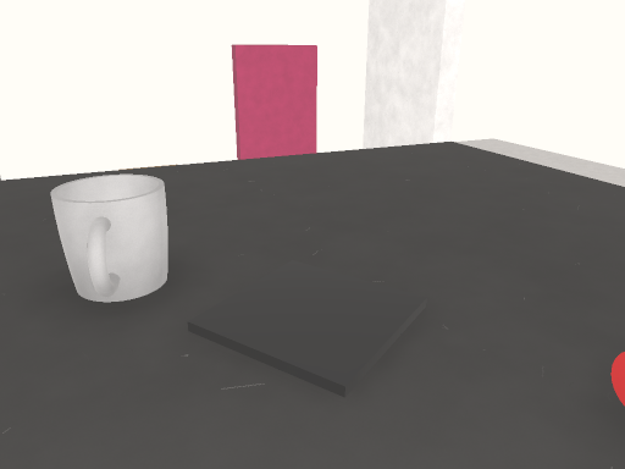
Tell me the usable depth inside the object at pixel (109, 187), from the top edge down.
6.7 centimetres.
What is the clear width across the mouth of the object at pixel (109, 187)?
6.5 centimetres.
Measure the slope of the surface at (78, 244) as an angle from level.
87 degrees.
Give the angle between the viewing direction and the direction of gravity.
69 degrees.
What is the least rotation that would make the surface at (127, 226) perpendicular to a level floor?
1 degree.
